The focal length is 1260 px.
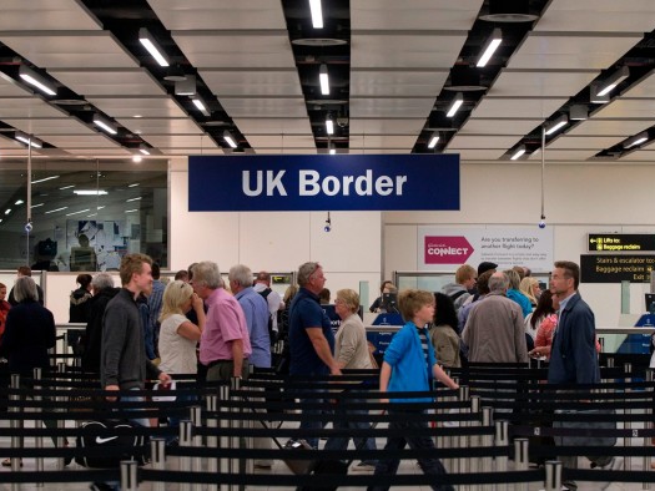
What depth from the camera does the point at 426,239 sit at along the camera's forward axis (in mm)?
25661

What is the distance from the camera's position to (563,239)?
25581mm

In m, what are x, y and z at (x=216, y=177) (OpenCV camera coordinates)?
(-1.39, -0.85, 15.79)

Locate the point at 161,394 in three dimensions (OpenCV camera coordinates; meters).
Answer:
(-0.94, 0.84, 7.11)

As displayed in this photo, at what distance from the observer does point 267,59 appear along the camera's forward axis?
13281mm

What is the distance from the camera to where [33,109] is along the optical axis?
1683 cm

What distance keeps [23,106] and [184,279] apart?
423 centimetres

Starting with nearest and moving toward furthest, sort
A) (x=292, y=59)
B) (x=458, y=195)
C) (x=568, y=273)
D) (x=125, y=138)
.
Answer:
(x=568, y=273)
(x=292, y=59)
(x=458, y=195)
(x=125, y=138)

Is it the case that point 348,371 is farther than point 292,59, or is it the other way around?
point 292,59

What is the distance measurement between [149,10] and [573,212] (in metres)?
15.2

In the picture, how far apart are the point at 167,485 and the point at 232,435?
6.89 feet

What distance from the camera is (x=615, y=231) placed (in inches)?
1010

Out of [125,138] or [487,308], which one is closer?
[487,308]

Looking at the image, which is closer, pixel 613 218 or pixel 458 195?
pixel 458 195

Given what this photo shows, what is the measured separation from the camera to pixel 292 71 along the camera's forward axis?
13972 millimetres

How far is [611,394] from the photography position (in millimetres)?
7662

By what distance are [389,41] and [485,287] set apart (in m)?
2.82

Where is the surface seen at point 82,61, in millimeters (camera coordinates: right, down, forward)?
(-2597, -1954, 13342)

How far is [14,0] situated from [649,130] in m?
12.5

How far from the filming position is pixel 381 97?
1580 centimetres

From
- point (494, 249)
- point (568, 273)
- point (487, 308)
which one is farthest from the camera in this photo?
point (494, 249)

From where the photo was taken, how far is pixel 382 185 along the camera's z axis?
15.8m

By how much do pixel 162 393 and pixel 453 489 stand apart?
5.62 feet
